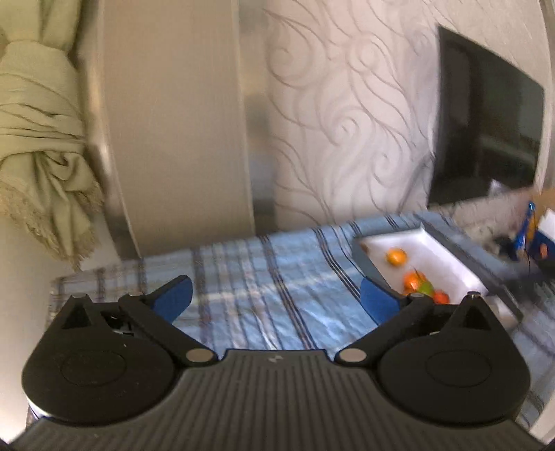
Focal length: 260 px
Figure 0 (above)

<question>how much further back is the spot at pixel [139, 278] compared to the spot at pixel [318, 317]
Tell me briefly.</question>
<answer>Just about 5.5 cm.</answer>
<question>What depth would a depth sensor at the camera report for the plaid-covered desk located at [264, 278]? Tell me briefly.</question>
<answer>Looks like 42.2 cm.</answer>
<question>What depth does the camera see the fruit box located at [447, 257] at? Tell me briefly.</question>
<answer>Close to 40.3 cm.</answer>
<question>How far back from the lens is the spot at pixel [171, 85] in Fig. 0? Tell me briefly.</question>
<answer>Roughly 42.7 cm.</answer>
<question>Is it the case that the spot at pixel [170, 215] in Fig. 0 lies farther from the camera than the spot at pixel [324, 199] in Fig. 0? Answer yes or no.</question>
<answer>No</answer>
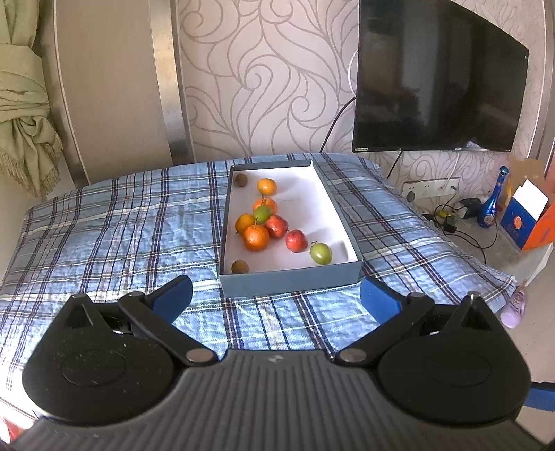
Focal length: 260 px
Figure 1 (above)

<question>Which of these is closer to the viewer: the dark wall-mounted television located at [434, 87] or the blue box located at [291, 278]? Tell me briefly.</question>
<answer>Going with the blue box.</answer>
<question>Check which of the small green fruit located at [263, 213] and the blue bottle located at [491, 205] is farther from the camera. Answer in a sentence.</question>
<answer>The blue bottle, it's more distant.</answer>
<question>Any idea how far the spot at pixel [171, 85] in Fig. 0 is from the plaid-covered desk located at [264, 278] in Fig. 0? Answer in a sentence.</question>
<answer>It's about 39.9 cm.</answer>
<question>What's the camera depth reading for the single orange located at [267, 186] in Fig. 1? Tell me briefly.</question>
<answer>47.9 cm, roughly.</answer>
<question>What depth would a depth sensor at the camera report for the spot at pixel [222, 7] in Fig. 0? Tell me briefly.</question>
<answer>37.3 cm from the camera.</answer>
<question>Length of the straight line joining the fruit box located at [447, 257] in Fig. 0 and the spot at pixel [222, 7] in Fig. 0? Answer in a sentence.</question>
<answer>They're about 64.3 cm apart.</answer>
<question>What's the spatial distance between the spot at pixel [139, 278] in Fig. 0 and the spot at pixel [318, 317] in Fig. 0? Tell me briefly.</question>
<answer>Close to 30.1 cm.</answer>
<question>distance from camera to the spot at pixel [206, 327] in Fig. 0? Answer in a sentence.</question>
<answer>It's roughly 32.9 cm from the lens.</answer>
